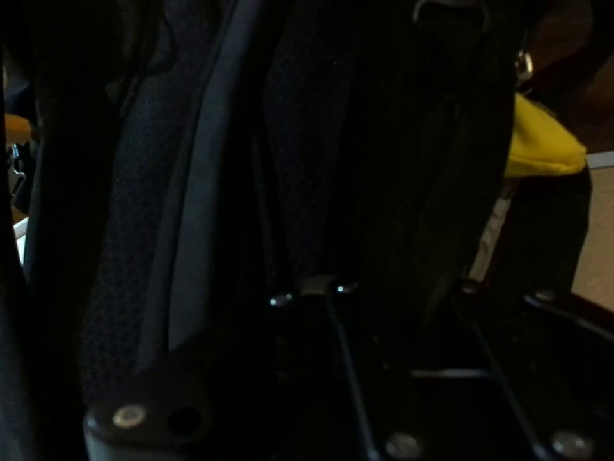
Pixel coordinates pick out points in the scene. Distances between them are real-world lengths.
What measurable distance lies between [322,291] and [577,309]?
0.064 meters

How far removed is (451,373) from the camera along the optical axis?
0.325ft

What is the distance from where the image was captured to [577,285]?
27.3cm

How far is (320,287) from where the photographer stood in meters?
0.132

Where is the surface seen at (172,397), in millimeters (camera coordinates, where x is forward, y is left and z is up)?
(86, 25, -31)

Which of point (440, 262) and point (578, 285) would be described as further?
point (578, 285)

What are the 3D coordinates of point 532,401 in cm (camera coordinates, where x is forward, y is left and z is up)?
(7.9, -3.7, -2.8)

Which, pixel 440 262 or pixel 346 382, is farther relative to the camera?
pixel 440 262

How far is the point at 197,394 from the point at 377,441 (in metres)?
0.036

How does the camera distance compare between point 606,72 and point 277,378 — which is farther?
point 606,72

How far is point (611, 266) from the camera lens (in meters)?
0.276

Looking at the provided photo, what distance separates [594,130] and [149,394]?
1.145ft

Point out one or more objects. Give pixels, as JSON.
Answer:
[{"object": "pale strip", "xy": [491, 236]}]

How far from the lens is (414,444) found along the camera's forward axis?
69 mm

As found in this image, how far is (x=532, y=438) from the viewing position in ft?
0.239

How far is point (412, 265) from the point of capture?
0.446ft

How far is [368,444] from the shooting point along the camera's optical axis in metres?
0.070
